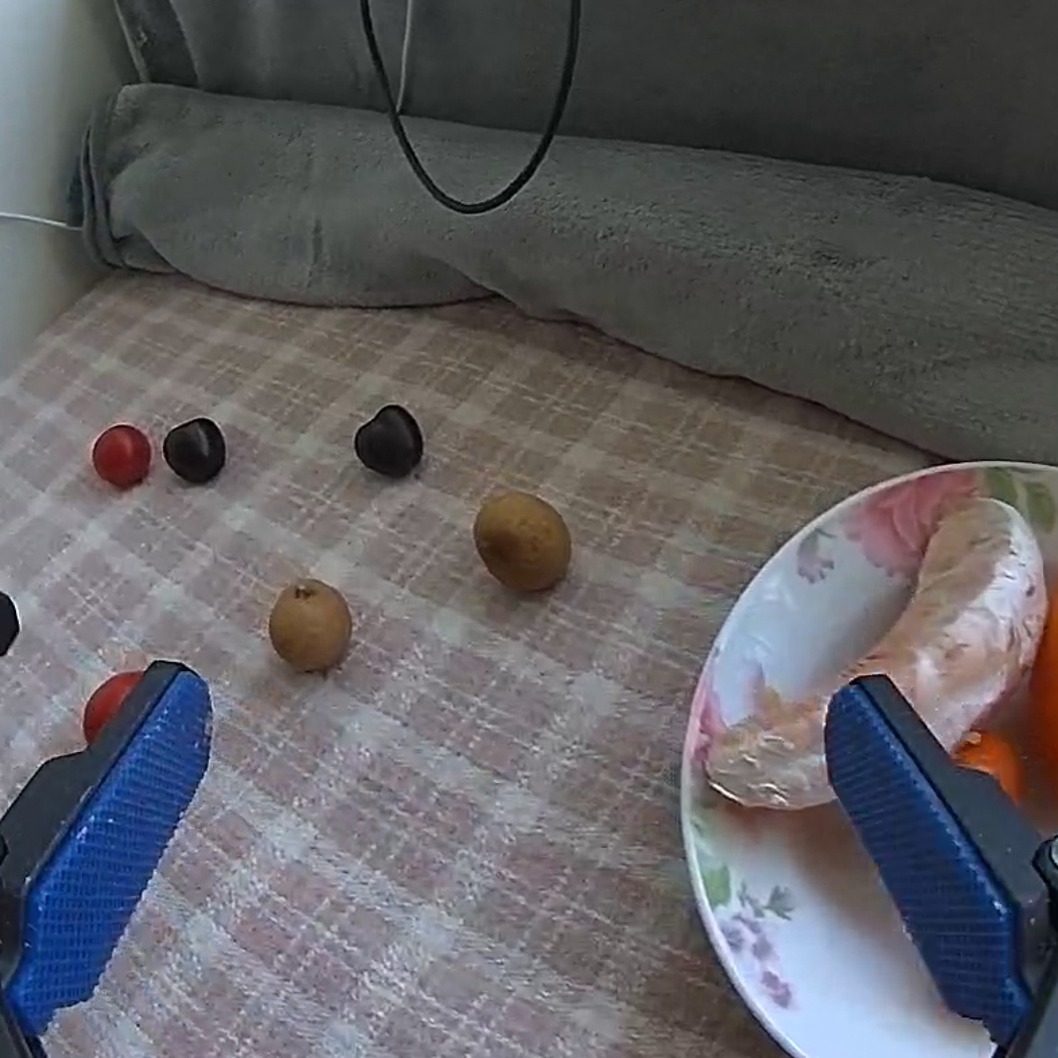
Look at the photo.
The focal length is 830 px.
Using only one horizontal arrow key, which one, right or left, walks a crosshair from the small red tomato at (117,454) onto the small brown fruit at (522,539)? right
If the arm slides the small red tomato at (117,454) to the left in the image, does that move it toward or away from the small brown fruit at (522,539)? away from
